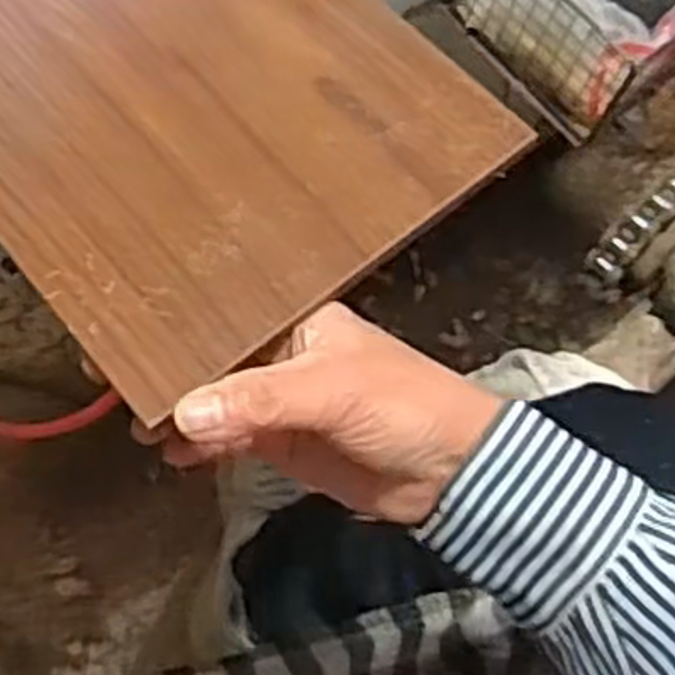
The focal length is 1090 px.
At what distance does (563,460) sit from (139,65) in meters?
0.233

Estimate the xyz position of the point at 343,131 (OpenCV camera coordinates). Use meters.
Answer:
(0.002, -0.083, 0.433)

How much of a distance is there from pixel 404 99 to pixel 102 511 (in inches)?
39.04

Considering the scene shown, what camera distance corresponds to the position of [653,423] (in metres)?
0.640

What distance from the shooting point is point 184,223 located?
41.6 centimetres

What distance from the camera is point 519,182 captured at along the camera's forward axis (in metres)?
1.530

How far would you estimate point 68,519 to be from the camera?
132.4cm

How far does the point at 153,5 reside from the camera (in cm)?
46.1

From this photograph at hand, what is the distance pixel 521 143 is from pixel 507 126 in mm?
10

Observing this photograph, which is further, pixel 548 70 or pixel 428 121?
pixel 548 70

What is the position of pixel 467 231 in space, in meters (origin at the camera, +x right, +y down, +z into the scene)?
(0.177, -0.148, 1.503)

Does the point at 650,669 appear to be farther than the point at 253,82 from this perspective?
No

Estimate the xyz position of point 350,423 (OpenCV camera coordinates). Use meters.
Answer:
(0.004, 0.029, 0.384)

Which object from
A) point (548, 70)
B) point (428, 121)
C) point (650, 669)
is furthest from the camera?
point (548, 70)

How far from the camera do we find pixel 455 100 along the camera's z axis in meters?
0.444

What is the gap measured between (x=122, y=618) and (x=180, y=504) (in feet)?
0.481

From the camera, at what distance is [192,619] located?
983 millimetres

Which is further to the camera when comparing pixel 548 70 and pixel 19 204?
pixel 548 70

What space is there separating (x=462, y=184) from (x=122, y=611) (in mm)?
983

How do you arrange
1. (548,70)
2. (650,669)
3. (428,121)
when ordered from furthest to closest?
(548,70) > (428,121) > (650,669)

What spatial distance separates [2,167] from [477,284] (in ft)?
3.585

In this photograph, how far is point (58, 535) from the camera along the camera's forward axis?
1317 millimetres

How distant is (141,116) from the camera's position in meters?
0.438
